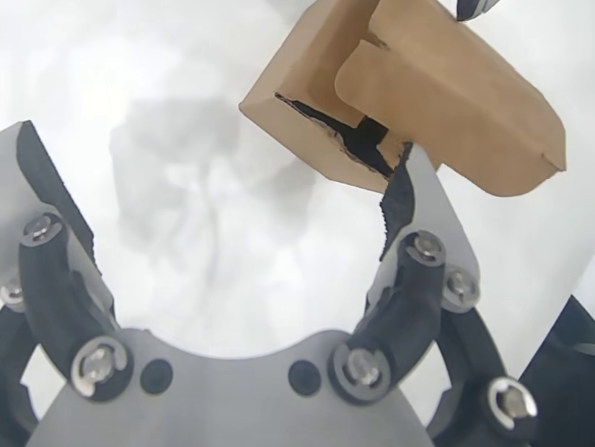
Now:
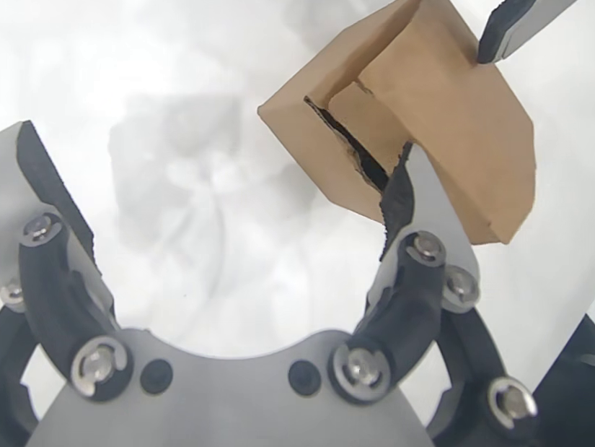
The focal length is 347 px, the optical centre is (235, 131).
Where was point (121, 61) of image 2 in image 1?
[99, 57]
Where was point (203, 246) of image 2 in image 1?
[192, 244]
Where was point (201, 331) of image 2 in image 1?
[195, 332]
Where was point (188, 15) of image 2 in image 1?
[166, 8]
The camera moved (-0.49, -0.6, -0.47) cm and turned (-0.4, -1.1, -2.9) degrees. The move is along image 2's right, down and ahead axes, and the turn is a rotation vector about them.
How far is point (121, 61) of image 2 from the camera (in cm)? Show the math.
Same point in image 1: (99, 57)
Lens distortion: small
With the camera's turn undone = (99, 57) rotated by (0.4, 1.1, 2.9) degrees = (110, 48)
Disparity in y = 48 - 61 = -13 px
Pixels from centre = 48 - 131 = -83 px
Depth = (focal length * move down - pixels from centre * move ahead) / disparity = (347 * (-0.6) - (-83) * (-0.47)) / (-13) = (-208.2 - 39.01) / (-13) = -247.21 / (-13) = 19.0 cm
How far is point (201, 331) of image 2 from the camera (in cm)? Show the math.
Same point in image 1: (195, 332)
Lens distortion: small
With the camera's turn undone = (195, 332) rotated by (0.4, 1.1, 2.9) degrees = (192, 326)
Disparity in x = 192 - 201 = -9 px, too small to triangulate
Estimated depth ~ 21.1 cm
